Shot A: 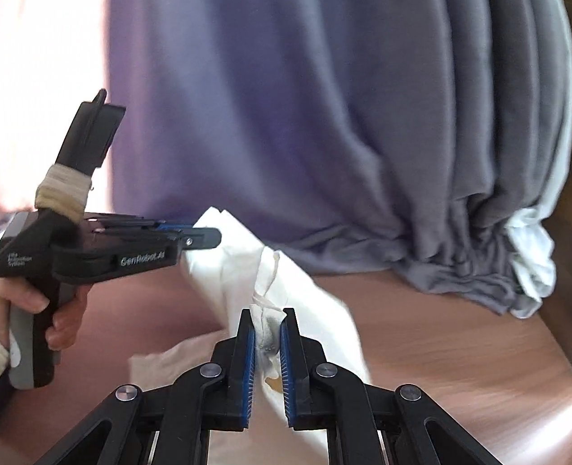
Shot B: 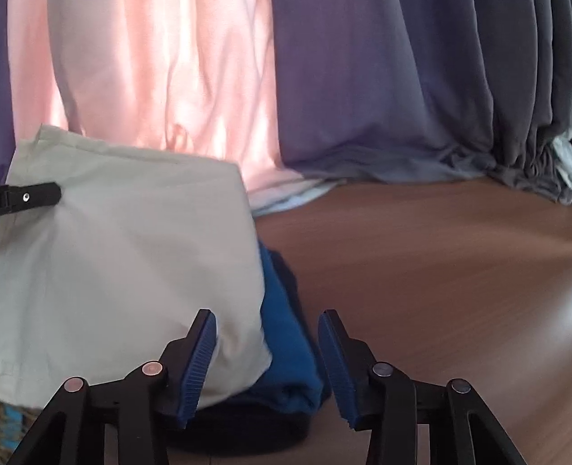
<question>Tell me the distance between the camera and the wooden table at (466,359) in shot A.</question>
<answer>29.9 centimetres</answer>
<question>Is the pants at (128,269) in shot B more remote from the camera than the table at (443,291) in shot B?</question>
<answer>no</answer>
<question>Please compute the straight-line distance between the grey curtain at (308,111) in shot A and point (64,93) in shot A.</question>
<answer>38.3 centimetres</answer>
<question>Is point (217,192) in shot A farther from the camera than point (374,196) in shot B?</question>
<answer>no</answer>
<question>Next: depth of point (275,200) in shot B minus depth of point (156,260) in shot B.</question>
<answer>33.8 centimetres</answer>
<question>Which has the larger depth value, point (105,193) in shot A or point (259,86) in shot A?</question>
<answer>point (105,193) in shot A</answer>
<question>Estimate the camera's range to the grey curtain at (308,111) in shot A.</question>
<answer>34.5 centimetres</answer>
